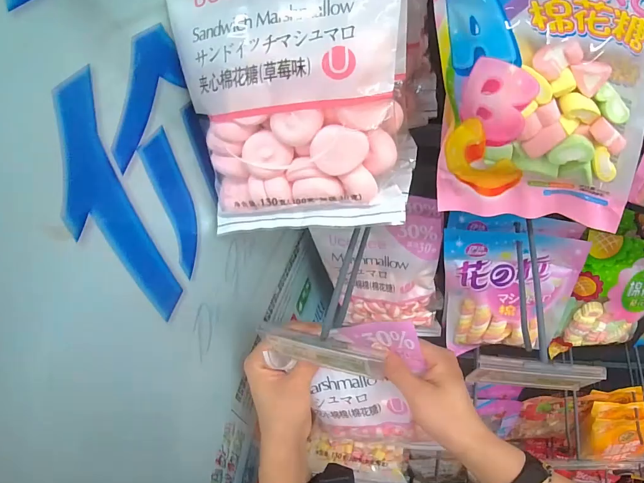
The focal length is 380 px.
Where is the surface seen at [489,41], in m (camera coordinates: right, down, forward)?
(0.090, -0.123, 0.191)

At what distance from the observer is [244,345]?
0.362 metres

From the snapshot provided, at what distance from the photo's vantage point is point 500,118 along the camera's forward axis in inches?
8.49

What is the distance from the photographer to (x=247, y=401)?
36.2cm

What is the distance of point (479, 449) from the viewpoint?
259 mm

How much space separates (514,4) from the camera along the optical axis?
17.4 centimetres

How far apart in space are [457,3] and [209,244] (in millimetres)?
248

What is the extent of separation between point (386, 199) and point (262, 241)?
0.168 m

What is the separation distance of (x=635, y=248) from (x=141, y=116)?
1.572ft

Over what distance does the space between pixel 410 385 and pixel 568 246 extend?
0.219 m

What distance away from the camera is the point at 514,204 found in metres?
0.264

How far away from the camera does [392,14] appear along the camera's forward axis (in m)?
0.190

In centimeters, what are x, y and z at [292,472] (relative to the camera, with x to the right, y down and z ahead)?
(-3.9, 21.2, 31.5)

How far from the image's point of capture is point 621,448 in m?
0.424

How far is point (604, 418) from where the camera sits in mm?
427

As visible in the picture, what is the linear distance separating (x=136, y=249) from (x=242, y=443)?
0.233 meters

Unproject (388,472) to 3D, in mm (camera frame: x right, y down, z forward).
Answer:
(70, 288, 412)
